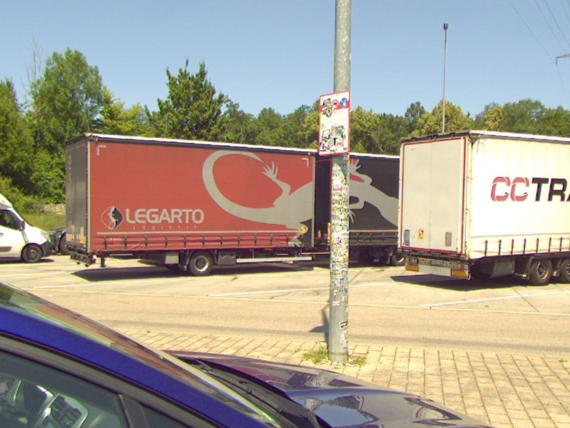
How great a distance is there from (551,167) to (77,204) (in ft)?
44.3

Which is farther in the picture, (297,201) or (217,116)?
(217,116)

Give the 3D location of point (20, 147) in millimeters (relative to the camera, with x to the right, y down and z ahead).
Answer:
(-15997, -3814, 36756)

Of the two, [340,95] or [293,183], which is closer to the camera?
[340,95]

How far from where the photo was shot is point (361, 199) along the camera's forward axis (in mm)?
22394

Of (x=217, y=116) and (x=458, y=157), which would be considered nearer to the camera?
(x=458, y=157)

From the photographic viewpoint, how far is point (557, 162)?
1807 centimetres

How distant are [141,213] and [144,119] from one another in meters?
28.5

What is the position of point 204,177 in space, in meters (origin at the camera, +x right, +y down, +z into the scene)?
(-2.53, -1.08, 19.04)

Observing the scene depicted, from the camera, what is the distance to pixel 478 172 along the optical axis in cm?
1629

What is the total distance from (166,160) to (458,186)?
329 inches

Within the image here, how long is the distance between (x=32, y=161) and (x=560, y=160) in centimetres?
3063

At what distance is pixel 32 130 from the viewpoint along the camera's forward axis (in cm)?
4418

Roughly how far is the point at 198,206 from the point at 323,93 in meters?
12.6

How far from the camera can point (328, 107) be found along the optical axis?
6599mm

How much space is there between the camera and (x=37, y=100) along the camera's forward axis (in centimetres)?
4532

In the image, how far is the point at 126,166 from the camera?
17.7 meters

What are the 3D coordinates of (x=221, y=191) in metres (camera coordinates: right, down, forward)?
(-2.00, -0.65, 19.36)

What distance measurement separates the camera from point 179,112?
43.4 m

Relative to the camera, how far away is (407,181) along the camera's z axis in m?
17.8

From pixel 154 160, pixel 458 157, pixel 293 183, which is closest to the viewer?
pixel 458 157

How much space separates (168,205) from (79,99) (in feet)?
82.9

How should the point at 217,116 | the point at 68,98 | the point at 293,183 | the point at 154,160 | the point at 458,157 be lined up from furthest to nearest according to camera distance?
the point at 217,116
the point at 68,98
the point at 293,183
the point at 154,160
the point at 458,157
